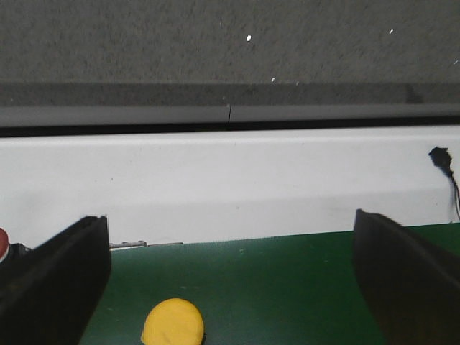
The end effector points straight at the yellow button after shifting 4 centimeters left and 13 centimeters down.
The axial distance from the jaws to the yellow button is 11 centimeters.
